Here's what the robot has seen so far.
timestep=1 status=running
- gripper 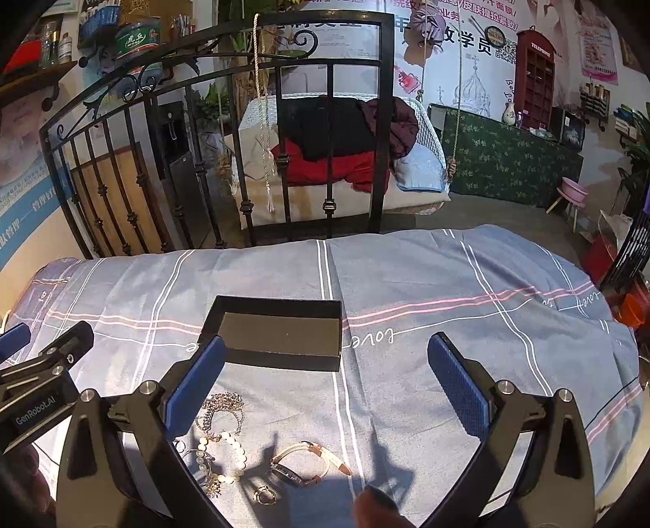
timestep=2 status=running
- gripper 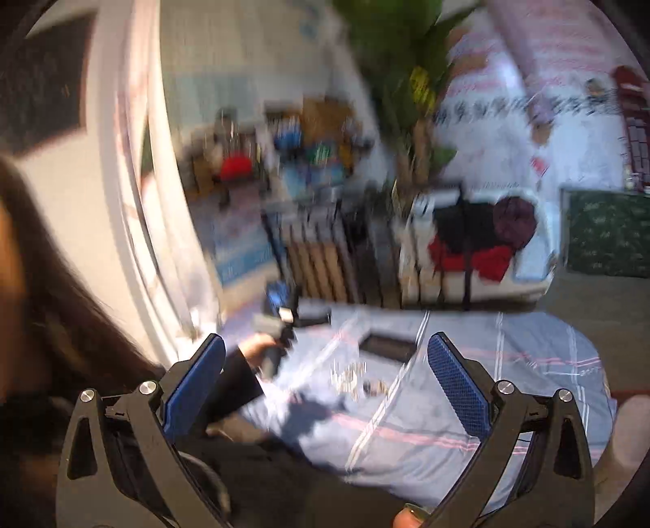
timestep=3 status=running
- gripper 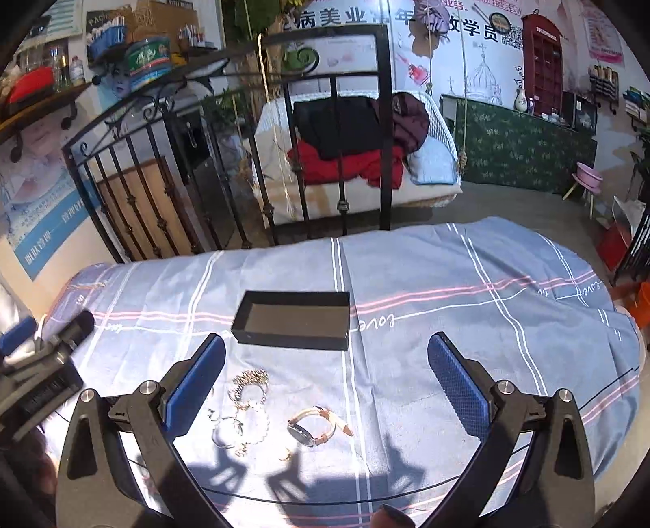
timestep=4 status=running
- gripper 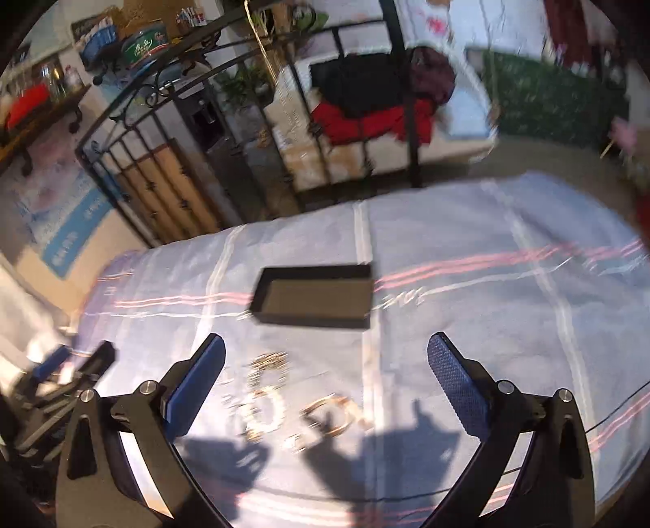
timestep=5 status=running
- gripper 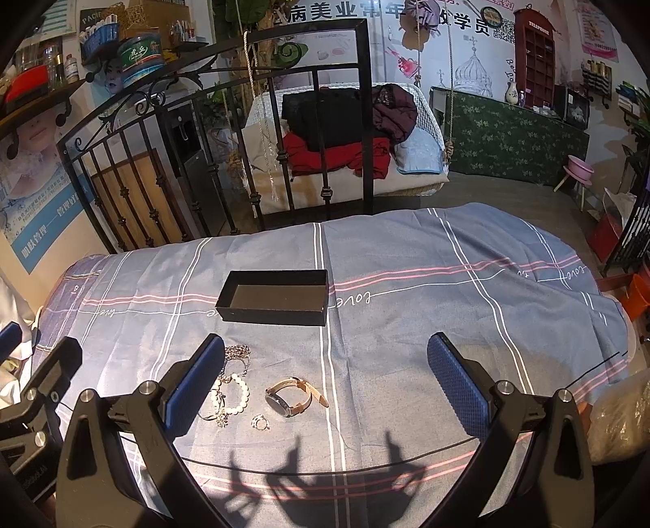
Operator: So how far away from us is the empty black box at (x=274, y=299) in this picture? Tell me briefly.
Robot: The depth is 469 millimetres.
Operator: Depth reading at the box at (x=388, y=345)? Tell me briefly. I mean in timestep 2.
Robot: I'd estimate 859 millimetres.
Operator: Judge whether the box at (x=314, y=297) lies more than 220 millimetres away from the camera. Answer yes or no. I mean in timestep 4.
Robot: yes
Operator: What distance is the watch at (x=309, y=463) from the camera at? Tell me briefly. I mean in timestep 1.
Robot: It's 211 millimetres away.
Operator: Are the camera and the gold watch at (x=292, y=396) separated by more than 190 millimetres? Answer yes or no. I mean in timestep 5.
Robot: yes
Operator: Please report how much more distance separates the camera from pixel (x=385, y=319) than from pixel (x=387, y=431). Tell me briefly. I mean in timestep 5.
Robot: Around 136 millimetres deeper.
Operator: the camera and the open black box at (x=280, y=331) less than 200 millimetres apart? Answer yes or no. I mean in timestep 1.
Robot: no
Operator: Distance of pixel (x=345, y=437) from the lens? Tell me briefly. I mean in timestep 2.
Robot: 531 millimetres from the camera.
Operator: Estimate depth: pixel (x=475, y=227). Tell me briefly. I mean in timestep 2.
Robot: It's 1454 millimetres away.
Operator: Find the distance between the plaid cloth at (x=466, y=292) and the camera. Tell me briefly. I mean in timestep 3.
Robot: About 427 millimetres.
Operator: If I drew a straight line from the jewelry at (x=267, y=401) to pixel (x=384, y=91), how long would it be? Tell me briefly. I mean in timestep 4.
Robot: Somewhere around 1285 millimetres.
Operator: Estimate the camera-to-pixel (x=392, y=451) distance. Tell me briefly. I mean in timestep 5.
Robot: Estimated at 242 millimetres.
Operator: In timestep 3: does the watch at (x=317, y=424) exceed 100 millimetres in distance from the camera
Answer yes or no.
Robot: yes
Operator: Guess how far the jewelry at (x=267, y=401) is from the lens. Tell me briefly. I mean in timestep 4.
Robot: Its depth is about 315 millimetres.
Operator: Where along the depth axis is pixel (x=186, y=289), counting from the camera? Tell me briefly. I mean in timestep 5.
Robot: I'd say 495 millimetres.
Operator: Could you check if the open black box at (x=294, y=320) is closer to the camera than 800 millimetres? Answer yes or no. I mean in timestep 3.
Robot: yes
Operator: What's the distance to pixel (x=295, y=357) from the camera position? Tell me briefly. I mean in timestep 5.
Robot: Its depth is about 374 millimetres.
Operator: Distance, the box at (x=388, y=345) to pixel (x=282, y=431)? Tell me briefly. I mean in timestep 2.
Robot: About 483 millimetres.
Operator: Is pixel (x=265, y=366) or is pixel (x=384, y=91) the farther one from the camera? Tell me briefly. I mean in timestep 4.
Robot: Pixel (x=384, y=91) is the more distant one.
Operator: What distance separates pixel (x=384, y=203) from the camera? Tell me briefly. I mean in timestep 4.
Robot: Pixel (x=384, y=203) sits about 505 millimetres away.
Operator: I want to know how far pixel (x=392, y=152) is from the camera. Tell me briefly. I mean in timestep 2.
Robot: About 2373 millimetres.
